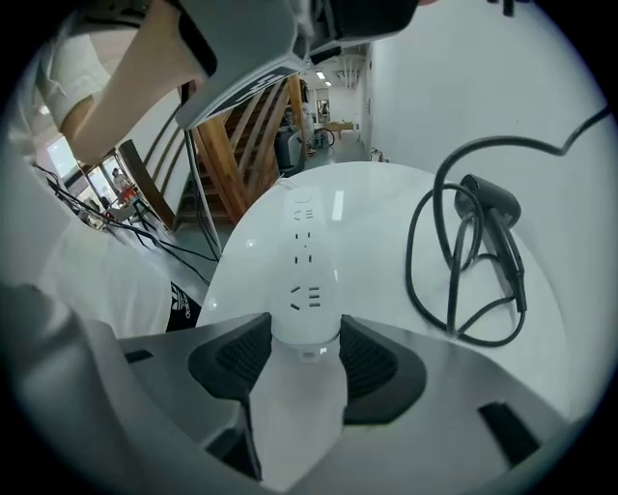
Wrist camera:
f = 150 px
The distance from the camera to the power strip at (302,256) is 113 mm.
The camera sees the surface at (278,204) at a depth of 251 mm.
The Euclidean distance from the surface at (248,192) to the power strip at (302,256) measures 1486 mm.
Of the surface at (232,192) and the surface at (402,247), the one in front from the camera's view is the surface at (402,247).
